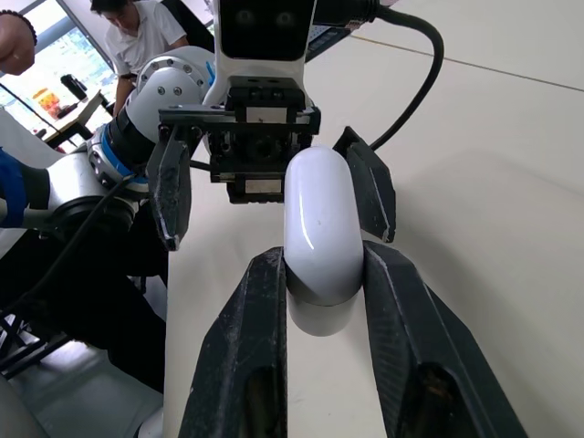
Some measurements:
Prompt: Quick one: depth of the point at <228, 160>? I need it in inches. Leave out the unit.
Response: 7.3

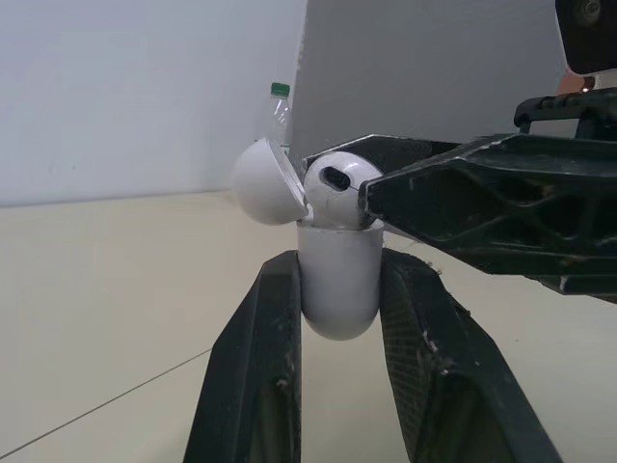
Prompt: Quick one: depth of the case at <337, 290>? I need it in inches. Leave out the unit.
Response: 3.2

